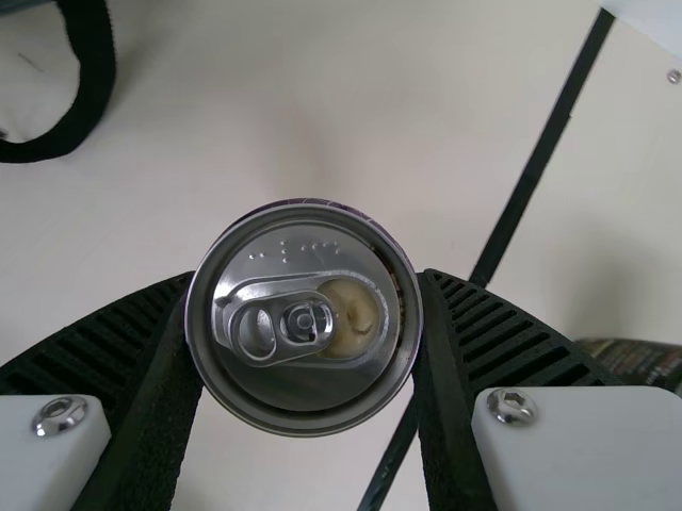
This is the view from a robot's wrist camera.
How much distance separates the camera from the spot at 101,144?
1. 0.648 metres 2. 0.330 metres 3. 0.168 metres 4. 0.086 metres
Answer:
2
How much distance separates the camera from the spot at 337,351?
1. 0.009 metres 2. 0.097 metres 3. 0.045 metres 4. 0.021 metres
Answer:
2
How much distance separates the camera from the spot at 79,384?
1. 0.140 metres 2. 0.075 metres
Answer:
2
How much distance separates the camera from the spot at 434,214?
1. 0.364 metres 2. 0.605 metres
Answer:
1
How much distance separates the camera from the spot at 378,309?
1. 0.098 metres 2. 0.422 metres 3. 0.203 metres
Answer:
1
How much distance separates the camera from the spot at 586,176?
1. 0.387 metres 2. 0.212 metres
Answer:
1
